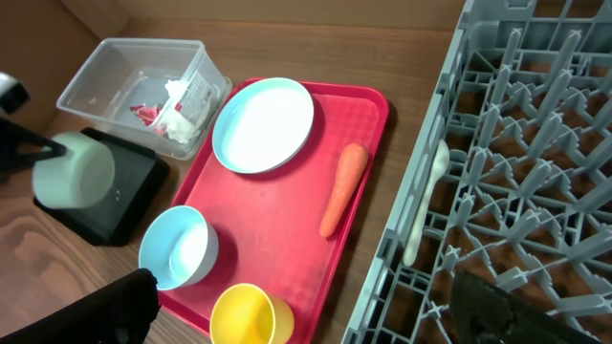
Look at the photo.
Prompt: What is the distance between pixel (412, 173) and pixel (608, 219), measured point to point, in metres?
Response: 0.201 metres

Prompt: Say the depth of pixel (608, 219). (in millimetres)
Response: 306 millimetres

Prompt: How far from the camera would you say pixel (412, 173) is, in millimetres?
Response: 307 millimetres

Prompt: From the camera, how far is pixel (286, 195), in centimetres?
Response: 45.9 centimetres

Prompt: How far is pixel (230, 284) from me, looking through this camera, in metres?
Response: 0.427 metres

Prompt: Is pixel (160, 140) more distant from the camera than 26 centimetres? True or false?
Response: true

